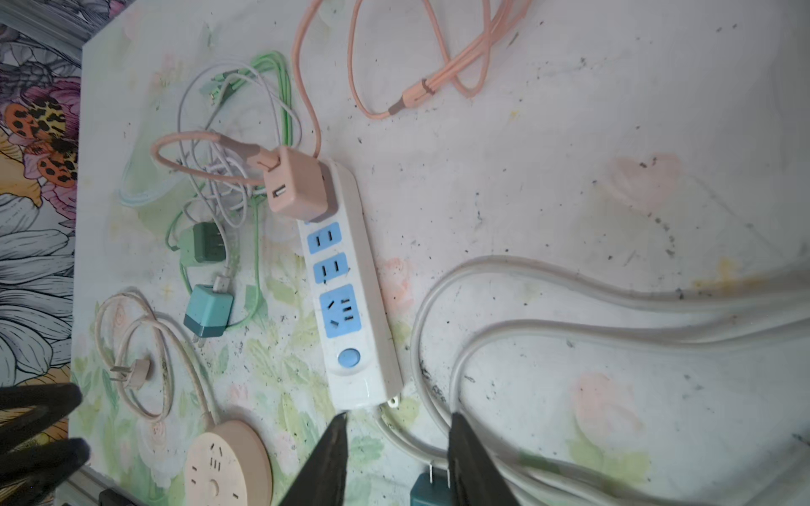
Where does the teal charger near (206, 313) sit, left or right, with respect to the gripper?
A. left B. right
A.
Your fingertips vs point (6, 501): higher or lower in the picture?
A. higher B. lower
A.
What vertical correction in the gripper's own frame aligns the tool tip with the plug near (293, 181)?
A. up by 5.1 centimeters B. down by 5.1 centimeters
A.
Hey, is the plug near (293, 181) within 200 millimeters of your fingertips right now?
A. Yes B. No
A.
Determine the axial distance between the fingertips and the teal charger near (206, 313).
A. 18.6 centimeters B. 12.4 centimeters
A.
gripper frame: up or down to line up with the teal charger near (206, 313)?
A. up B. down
B.
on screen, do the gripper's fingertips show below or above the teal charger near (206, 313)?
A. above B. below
B.
